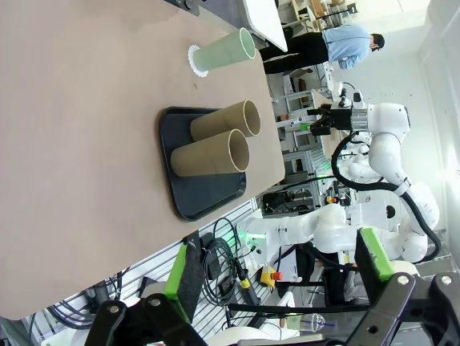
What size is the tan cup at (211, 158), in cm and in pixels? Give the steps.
Real size ≈ 17.1 cm
Edges: (173, 170), (248, 147)
Apparent size = √((248 − 173)² + (170 − 147)²) = 78 px
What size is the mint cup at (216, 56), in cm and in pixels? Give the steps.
Real size ≈ 17.5 cm
Edges: (195, 66), (253, 41)
Apparent size = √((253 − 195)² + (66 − 41)²) = 63 px
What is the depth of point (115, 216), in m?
0.458
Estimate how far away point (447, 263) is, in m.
4.074
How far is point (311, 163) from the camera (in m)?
2.523
